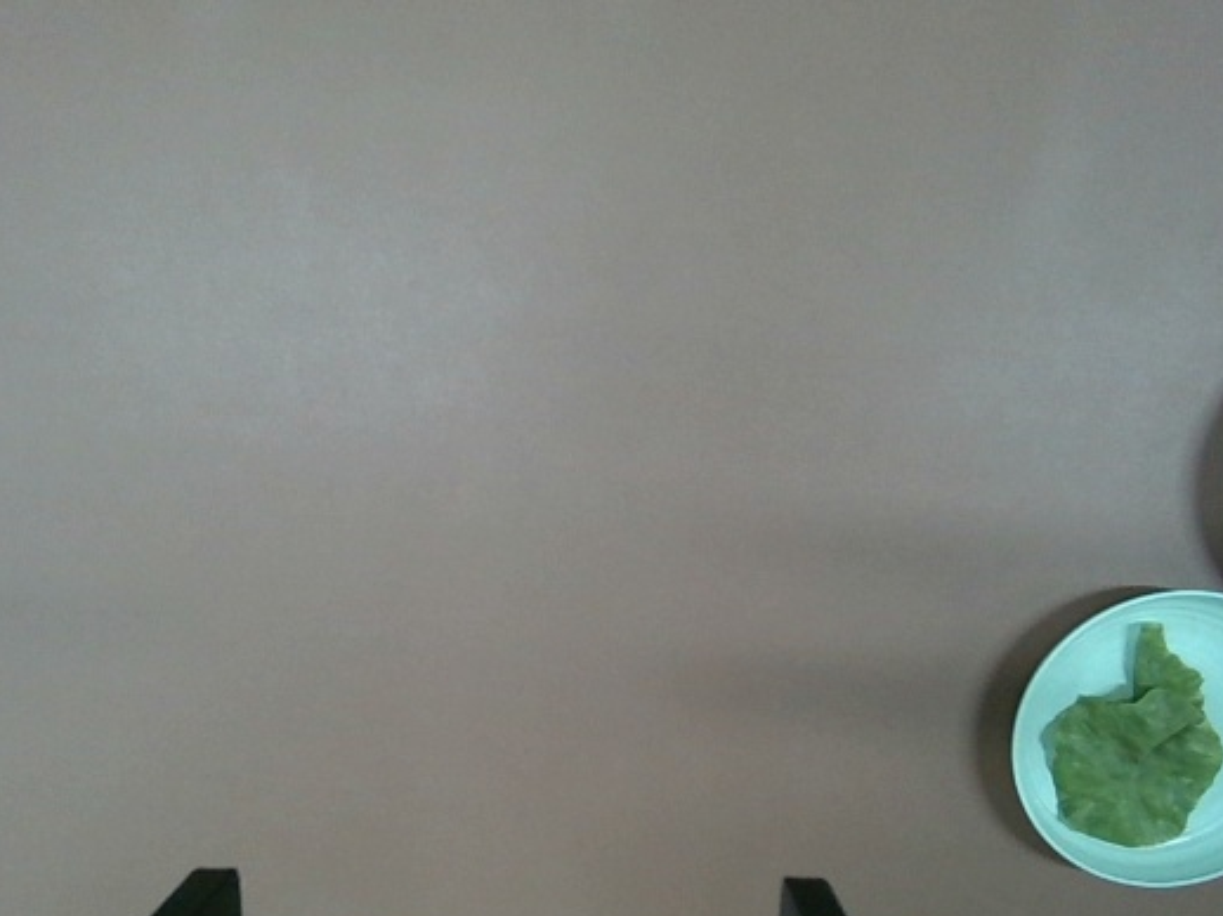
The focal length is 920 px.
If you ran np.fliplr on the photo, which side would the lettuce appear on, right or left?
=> Left.
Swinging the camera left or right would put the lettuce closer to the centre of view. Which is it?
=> Right.
